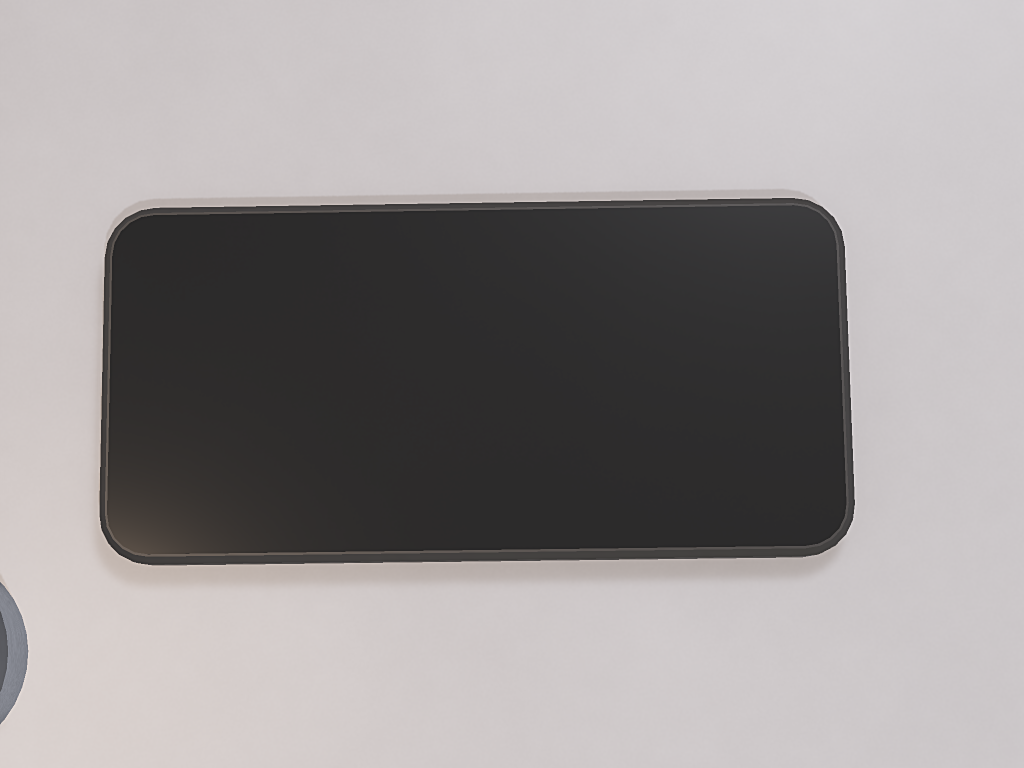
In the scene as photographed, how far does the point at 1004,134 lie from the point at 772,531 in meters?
0.10

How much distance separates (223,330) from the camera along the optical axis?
0.39 m

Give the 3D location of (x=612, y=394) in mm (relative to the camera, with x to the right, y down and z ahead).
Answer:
(21, 2, 383)

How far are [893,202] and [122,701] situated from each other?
19.3 centimetres

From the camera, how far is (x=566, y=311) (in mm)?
385

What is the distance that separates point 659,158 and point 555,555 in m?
0.09

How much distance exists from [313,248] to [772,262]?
9.6 centimetres

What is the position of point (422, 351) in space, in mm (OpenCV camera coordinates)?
(-19, -7, 385)

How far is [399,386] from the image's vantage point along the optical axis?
1.259 ft

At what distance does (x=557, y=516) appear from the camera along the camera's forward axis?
379 millimetres

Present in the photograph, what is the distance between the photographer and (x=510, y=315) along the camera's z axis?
1.265 feet

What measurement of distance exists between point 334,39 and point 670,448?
116 mm

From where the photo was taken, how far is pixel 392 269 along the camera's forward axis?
1.271 ft

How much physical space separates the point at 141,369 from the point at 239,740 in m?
0.08

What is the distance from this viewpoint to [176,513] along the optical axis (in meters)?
0.38

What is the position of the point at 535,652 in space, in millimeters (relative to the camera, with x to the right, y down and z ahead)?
(5, 56, 383)

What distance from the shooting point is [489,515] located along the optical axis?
37.9 centimetres

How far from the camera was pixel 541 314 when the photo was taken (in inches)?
15.17
